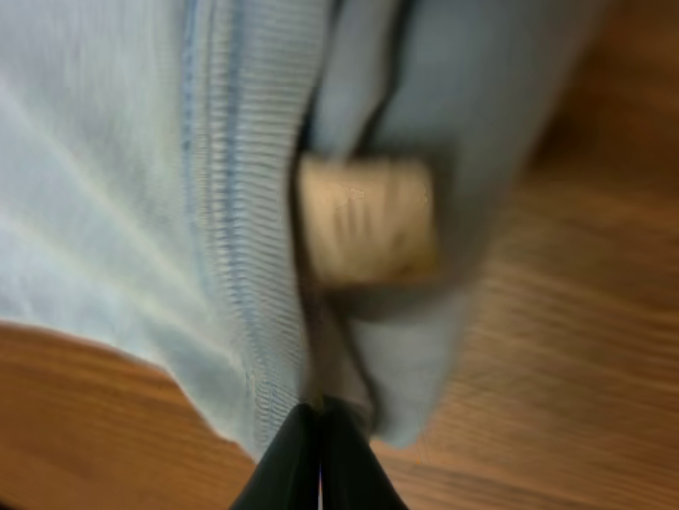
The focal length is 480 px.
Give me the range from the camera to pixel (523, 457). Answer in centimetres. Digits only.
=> 15
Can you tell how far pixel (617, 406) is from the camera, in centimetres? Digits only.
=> 13
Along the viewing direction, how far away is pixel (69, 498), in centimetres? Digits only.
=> 28
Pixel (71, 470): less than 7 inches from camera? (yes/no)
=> no
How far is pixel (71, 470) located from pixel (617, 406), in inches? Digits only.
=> 11
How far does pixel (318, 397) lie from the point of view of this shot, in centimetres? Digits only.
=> 11
